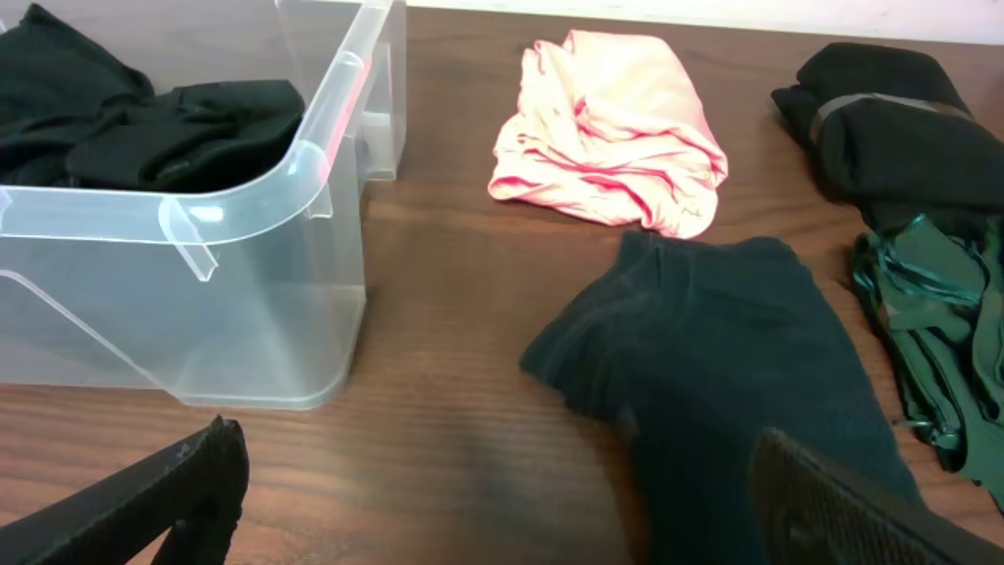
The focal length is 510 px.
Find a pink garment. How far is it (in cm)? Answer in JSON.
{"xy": [607, 151], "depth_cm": 32.3}
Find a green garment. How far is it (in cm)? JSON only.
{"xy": [929, 275], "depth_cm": 25.2}
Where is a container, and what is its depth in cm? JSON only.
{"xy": [185, 295], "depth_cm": 15.8}
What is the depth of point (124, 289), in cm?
15.6
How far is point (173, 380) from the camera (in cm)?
21.5
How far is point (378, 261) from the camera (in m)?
0.297
